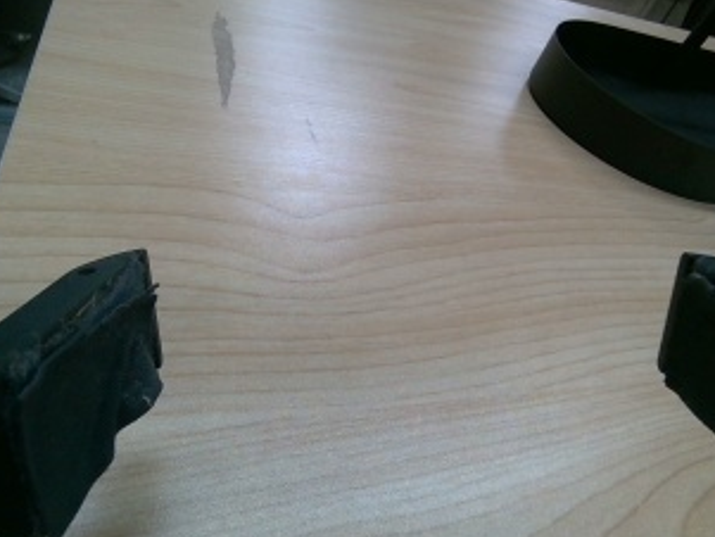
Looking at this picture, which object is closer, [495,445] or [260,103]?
[495,445]

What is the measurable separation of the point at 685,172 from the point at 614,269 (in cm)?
9.4

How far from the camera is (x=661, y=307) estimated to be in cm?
21.6

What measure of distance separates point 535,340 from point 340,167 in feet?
0.347

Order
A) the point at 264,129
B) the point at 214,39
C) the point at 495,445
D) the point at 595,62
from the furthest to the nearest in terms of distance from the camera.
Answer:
the point at 595,62 → the point at 214,39 → the point at 264,129 → the point at 495,445

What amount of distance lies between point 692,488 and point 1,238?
224mm

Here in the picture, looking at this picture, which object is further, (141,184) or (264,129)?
(264,129)

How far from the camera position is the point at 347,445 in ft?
0.457

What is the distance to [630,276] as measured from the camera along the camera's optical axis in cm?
22.6

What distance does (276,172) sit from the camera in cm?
20.7

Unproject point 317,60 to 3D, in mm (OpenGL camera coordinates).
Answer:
(-22, 114, -280)

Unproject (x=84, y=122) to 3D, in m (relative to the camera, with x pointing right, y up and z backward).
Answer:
(-0.105, 0.056, -0.196)

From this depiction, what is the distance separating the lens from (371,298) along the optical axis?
176 millimetres

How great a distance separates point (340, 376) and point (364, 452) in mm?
23

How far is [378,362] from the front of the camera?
16.0cm

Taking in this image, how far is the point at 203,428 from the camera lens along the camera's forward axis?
0.132 meters

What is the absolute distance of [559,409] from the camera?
166mm

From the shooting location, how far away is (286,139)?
8.81 inches

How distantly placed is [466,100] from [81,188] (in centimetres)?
21.3

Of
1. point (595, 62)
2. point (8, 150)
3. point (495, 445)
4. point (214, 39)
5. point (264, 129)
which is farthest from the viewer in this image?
point (595, 62)

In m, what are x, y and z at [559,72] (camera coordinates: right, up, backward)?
(0.116, 0.113, -0.294)

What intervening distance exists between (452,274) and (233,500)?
11.1 centimetres

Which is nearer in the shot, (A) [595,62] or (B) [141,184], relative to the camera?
(B) [141,184]
